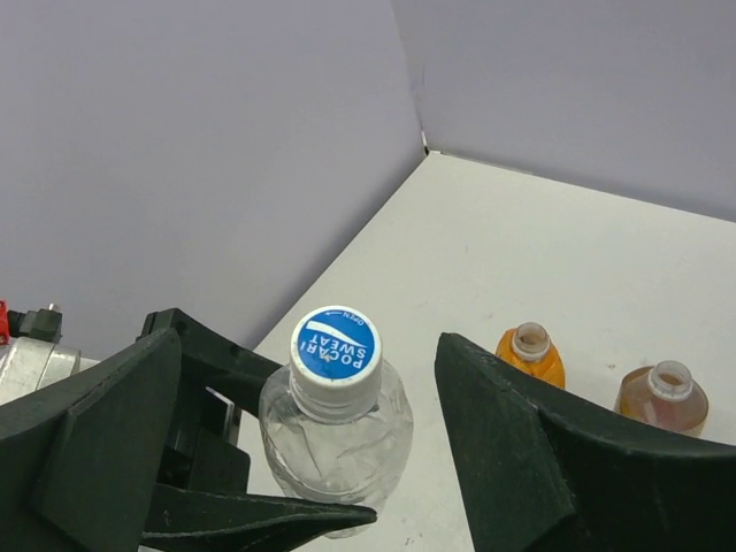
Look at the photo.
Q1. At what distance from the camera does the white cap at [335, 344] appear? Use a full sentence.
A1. The camera's distance to the white cap at [335, 344] comes out to 6.1 inches.

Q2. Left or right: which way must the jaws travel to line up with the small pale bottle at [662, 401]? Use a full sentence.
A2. To line up with the small pale bottle at [662, 401], the gripper must shift right.

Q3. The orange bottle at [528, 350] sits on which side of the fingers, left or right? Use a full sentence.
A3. For alignment with the orange bottle at [528, 350], the direction of travel is right.

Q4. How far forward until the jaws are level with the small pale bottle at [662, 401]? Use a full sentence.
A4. In the gripper's forward direction, the gap from the tips to the small pale bottle at [662, 401] measures 4.0 inches.

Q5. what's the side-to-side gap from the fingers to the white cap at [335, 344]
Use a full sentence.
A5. Seen from the wrist camera, the white cap at [335, 344] is offset from the fingertips by 0.4 inches right.

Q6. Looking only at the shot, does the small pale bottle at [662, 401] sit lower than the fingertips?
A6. Yes.

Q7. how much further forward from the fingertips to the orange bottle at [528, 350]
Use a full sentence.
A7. The axial distance from the jaws to the orange bottle at [528, 350] is 5.8 inches.

